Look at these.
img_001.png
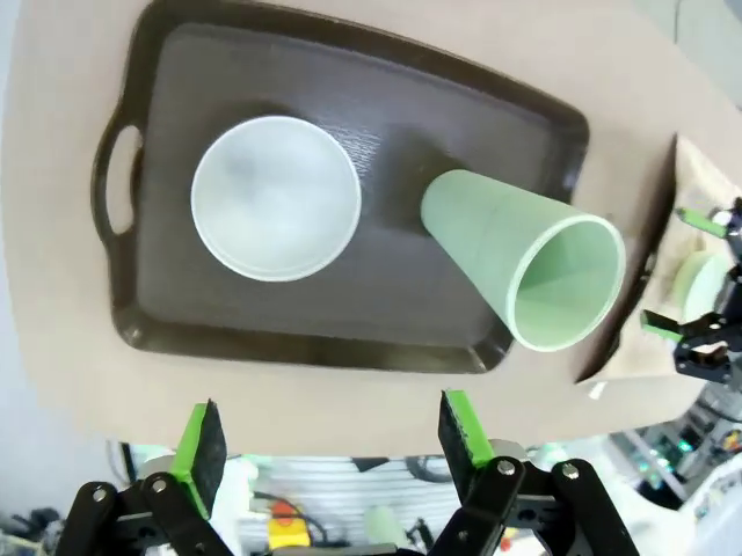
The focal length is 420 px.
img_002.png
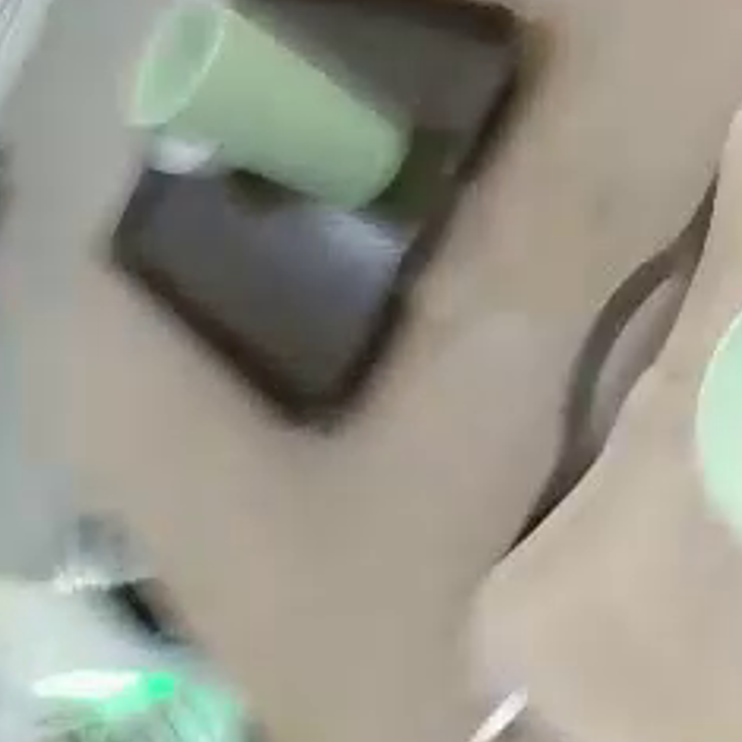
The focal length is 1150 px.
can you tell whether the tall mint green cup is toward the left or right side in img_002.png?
left

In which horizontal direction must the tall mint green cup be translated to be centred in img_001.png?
left

